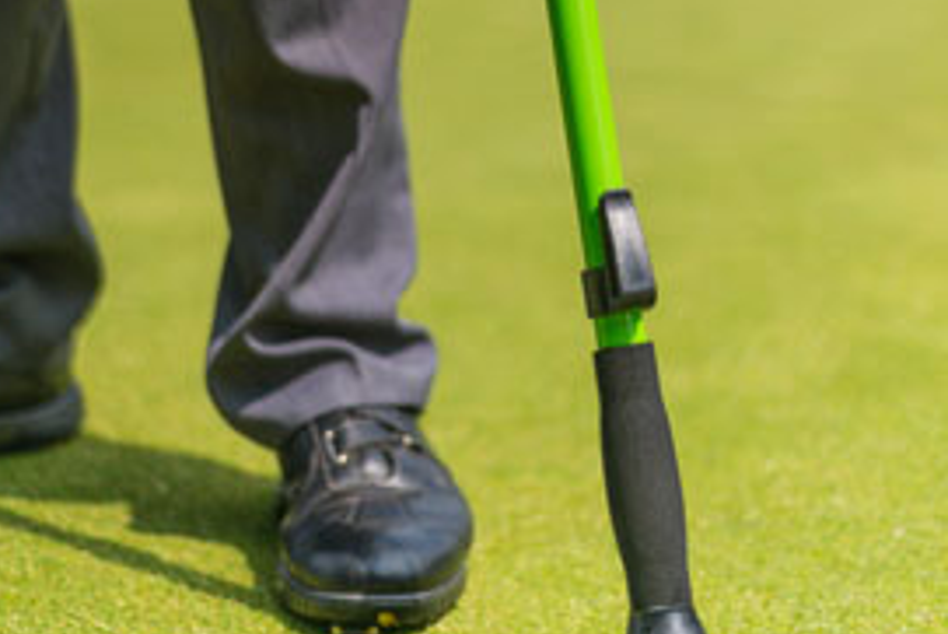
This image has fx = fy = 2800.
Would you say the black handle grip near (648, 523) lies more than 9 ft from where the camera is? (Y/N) N
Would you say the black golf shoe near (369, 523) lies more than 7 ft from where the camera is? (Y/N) N
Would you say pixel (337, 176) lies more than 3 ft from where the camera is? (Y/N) Y
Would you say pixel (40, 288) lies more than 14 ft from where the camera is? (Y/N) N
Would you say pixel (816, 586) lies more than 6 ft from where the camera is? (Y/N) N
